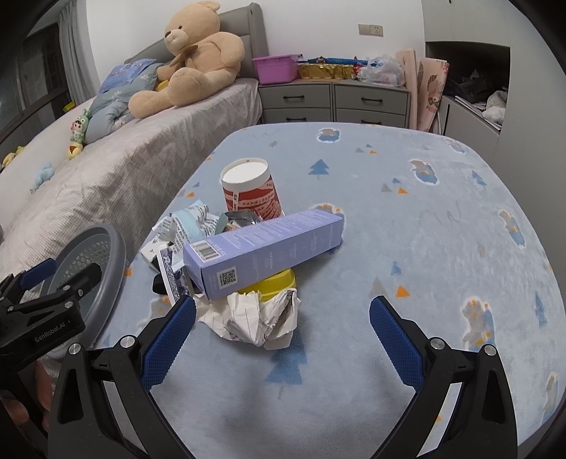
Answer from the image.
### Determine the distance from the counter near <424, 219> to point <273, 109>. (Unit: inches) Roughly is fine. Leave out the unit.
50

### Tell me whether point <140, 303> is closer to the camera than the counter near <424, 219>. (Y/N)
Y.

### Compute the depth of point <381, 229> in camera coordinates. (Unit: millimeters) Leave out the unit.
248

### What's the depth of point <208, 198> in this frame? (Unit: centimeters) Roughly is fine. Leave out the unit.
33

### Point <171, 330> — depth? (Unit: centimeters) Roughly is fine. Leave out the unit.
8

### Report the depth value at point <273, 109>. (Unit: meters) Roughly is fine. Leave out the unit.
1.21

